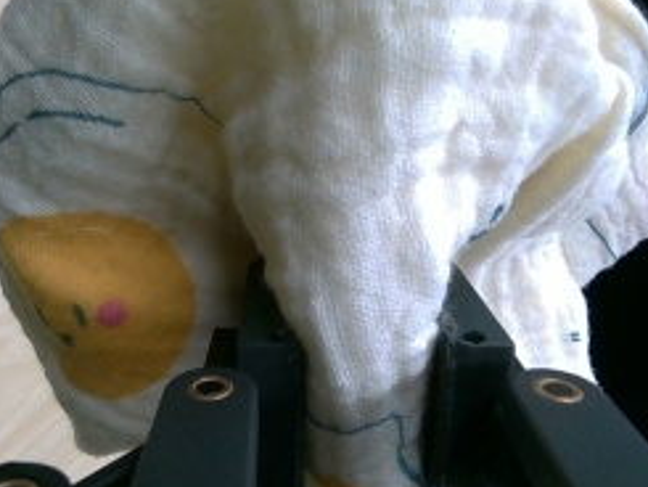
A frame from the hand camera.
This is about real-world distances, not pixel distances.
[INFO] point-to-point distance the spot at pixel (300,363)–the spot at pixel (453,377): 0.8 inches
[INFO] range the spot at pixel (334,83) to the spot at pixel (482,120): 0.9 inches
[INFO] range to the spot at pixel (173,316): 3.8 inches
